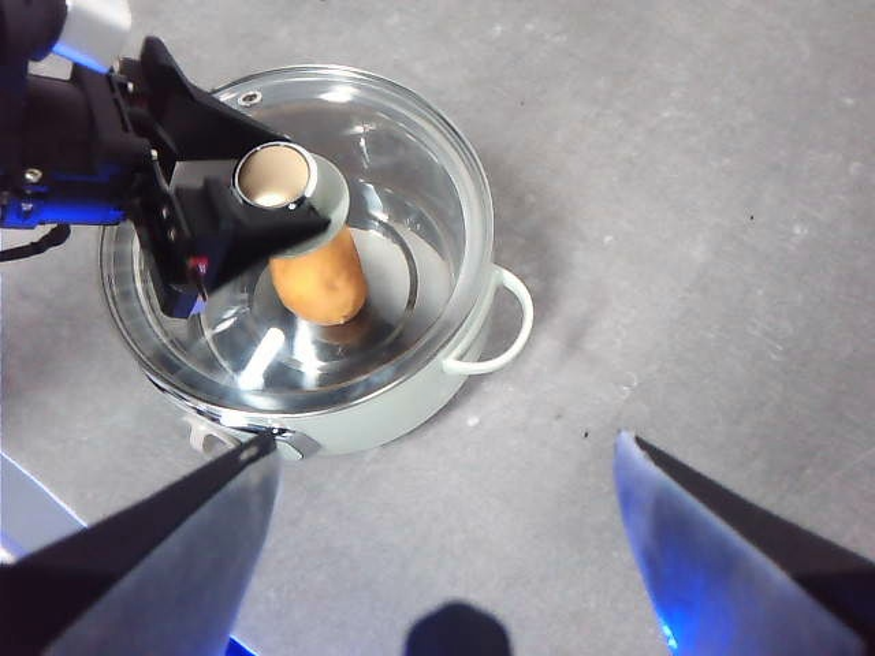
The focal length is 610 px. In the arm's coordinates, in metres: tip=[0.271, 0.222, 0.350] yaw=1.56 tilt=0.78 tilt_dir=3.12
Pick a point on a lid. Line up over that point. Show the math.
Lid: pixel (410, 178)
Going straight down, the gripper lands at: (439, 548)
Gap right in the picture ≈ -0.025 m
Gap up in the picture ≈ 0.242 m
Picture right, in the arm's axes = (cos(yaw), sin(yaw)) = (cos(1.56), sin(1.56)) = (0.011, 1.000)
Picture up, in the arm's axes = (-sin(yaw), cos(yaw)) = (-1.000, 0.011)
Move = gap right × picture right + gap up × picture up = -0.025 × (0.011, 1.000) + 0.242 × (-1.000, 0.011) = (-0.242, -0.022) m
Goal = tip + move = (0.271, 0.222) + (-0.242, -0.022) = (0.029, 0.200) m
Length of the move = √((-0.242)² + (-0.022)²) = 0.243 m
Lined up already (within 0.02 m)? 0.243 ≥ 0.02, so no
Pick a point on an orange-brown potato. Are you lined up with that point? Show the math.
Orange-brown potato: pixel (321, 280)
Going straight down, the gripper lands at: (439, 548)
Gap right in the picture ≈ -0.082 m
Gap up in the picture ≈ 0.160 m
Picture right, in the arm's axes = (cos(yaw), sin(yaw)) = (cos(1.56), sin(1.56)) = (0.011, 1.000)
Picture up, in the arm's axes = (-sin(yaw), cos(yaw)) = (-1.000, 0.011)
Move = gap right × picture right + gap up × picture up = -0.082 × (0.011, 1.000) + 0.160 × (-1.000, 0.011) = (-0.161, -0.080) m
Goal = tip + move = (0.271, 0.222) + (-0.161, -0.080) = (0.110, 0.142) m
Length of the move = √((-0.161)² + (-0.080)²) = 0.180 m
Lined up (within 0.02 m)? 0.180 ≥ 0.02, so no
